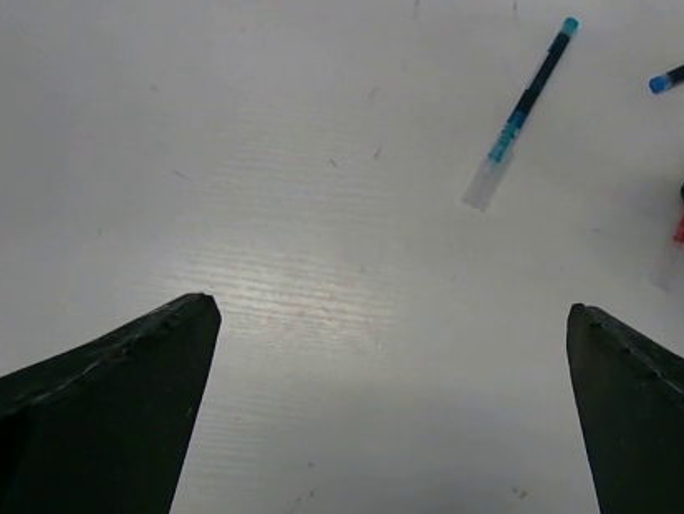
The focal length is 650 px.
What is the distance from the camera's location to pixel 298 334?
1.230 feet

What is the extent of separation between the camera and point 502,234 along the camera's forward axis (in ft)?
1.252

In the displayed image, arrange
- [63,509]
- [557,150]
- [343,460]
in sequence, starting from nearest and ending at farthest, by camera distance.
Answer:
[63,509], [343,460], [557,150]

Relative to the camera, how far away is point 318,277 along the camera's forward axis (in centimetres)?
38.0

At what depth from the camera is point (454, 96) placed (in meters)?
0.396

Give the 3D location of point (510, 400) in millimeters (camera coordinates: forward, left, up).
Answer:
(367, -97, -82)

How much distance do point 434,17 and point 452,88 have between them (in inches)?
1.94

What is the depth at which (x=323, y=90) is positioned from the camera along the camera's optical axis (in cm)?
39.8

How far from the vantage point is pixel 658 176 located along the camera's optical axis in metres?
0.386

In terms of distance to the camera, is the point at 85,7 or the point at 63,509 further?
the point at 85,7

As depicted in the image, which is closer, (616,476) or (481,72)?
(616,476)

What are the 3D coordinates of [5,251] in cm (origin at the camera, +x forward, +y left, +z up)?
(38.6, 18.7, 0.4)

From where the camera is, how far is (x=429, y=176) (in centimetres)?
38.8

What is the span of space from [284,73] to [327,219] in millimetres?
95

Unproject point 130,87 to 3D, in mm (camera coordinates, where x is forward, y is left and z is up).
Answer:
(400, 125, 101)

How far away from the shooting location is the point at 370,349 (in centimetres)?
37.3

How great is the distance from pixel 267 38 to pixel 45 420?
1.155 feet

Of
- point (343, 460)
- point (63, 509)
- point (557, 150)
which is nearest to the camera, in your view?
point (63, 509)

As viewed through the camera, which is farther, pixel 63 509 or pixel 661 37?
pixel 661 37

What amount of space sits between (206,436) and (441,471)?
13.1cm

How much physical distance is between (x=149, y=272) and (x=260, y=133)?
103 millimetres

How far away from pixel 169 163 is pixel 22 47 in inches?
4.53

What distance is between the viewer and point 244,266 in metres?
0.382
